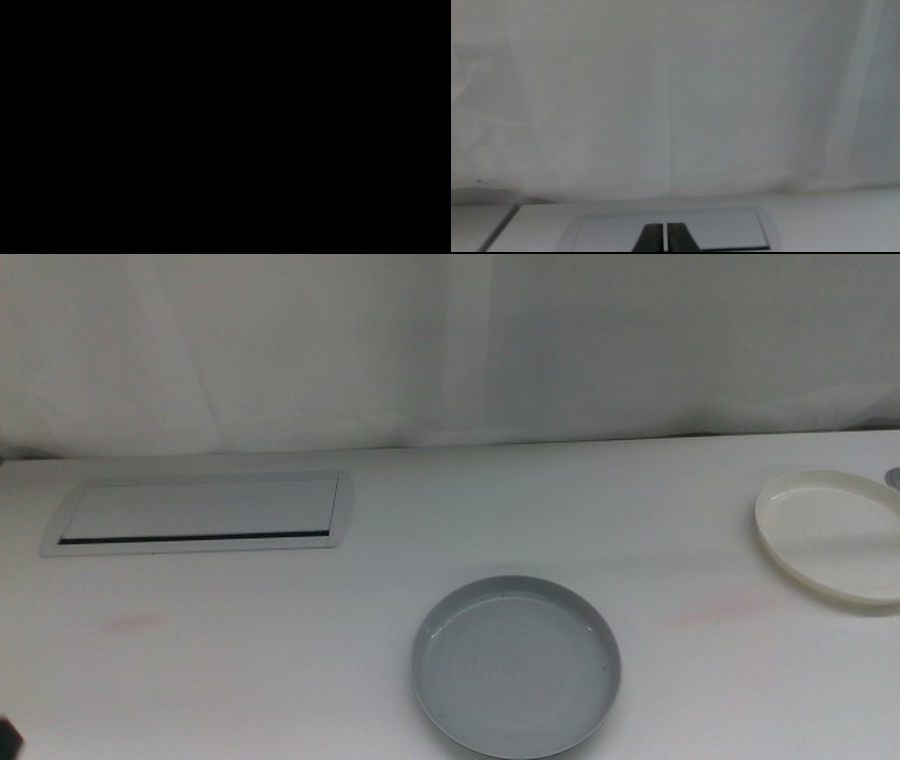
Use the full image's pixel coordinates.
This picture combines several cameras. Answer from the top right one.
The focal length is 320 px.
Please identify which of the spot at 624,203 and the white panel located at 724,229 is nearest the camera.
the white panel located at 724,229
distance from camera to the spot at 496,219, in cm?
about 57.9 centimeters
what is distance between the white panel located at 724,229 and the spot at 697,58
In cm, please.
about 28.0 centimeters
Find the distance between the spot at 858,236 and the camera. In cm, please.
about 49.1 centimeters
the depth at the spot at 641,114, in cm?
about 53.9 centimeters
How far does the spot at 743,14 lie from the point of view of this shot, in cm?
about 46.9 centimeters
